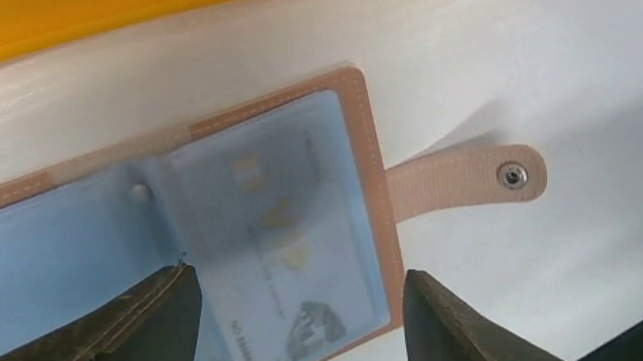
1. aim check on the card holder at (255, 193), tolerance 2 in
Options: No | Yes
Yes
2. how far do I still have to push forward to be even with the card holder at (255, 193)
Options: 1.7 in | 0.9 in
1.7 in
